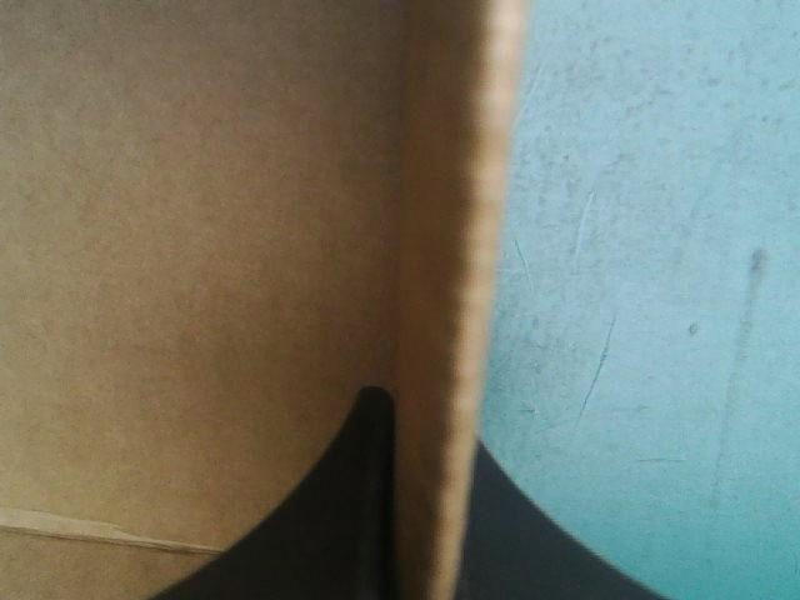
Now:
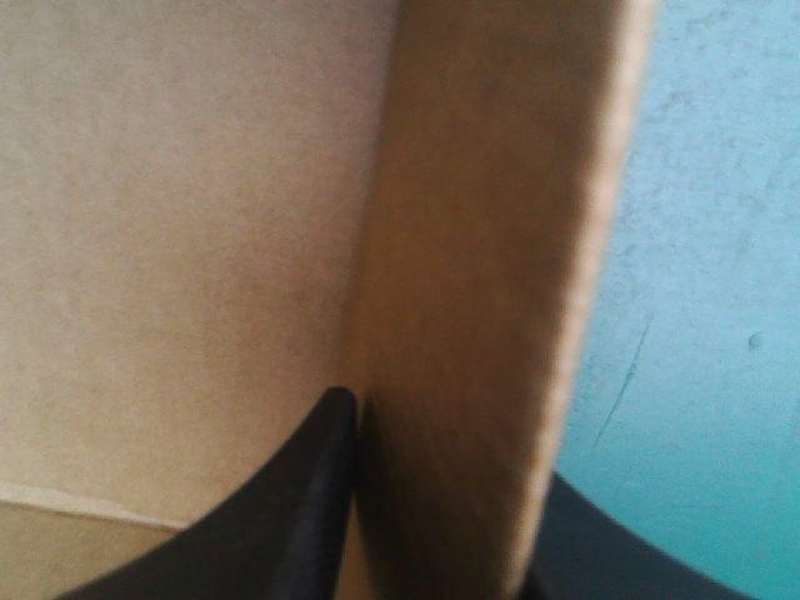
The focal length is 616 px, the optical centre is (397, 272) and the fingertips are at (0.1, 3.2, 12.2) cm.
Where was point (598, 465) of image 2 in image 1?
[584, 428]
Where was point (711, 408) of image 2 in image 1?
[666, 380]
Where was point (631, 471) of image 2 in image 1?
[610, 432]
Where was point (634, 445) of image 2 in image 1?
[610, 411]
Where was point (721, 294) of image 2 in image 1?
[665, 294]
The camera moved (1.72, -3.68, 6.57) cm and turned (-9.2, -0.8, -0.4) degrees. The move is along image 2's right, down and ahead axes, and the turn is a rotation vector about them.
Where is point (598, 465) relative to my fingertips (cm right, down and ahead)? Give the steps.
Match in image 1: (584, 428)
Lens distortion: small
Without the rotation = (584, 428) rotated by (9.2, 0.8, 0.4) degrees = (588, 328)
Shift in y = 328 − 465 = -137 px
Pixels from centre = 328 − 272 = 56 px
Depth = (focal length × move down − pixels from centre × move ahead) / shift = (616 × (-3.68) − 56 × 6.57) / (-137) = (-2266.88 − 367.92) / (-137) = -2634.8 / (-137) = 19.2 cm
Right of the camera = (x − centre x) × depth / focal length = (598 − 397) × 19.2 / 616 = 6.3 cm
Down from the camera = (y − centre y) × depth / focal length = (465 − 272) × 19.2 / 616 = 6.0 cm
From the fingertips = (right, down, depth) − fingertips = (6.3, 6.0, 19.2) − (0.1, 3.2, 12.2) = (6.2, 2.8, 7.0) cm
Would closing now pinch that exact spot? no
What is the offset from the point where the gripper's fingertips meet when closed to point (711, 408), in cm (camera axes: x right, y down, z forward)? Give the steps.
Match in image 1: (666, 380)
Lens distortion: small
Without the rotation = (666, 380) rotated by (9.2, 0.8, 0.4) degrees = (672, 282)
Shift in y = 282 − 408 = -126 px
Pixels from centre = 282 − 272 = 10 px
Depth = (focal length × move down − pixels from centre × move ahead) / shift = (616 × (-3.68) − 10 × 6.57) / (-126) = (-2266.88 − 65.7) / (-126) = -2332.58 / (-126) = 18.5 cm
Right of the camera = (x − centre x) × depth / focal length = (711 − 397) × 18.5 / 616 = 9.4 cm
Down from the camera = (y − centre y) × depth / focal length = (408 − 272) × 18.5 / 616 = 4.1 cm
From the fingertips = (right, down, depth) − fingertips = (9.4, 4.1, 18.5) − (0.1, 3.2, 12.2) = (9.3, 0.9, 6.3) cm
Would closing now pinch that exact spot? no
